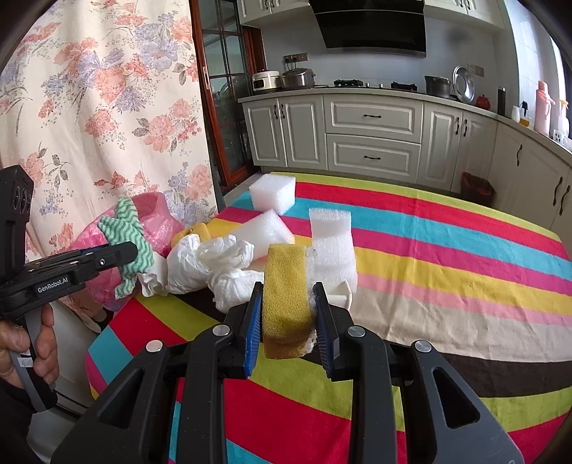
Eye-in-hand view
Q: Does the yellow sponge located at column 289, row 332 surpass 0.01m in width? Write 1 for yes and 0 for no.
A: 1
Q: I need the actual distance from the cloth located at column 467, row 277 to the foam block located at column 272, row 190, not the on-screen one.
A: 0.336m.
Q: The yellow sponge located at column 289, row 332 vs the foam block located at column 272, row 190, which is nearer the lens?
A: The yellow sponge.
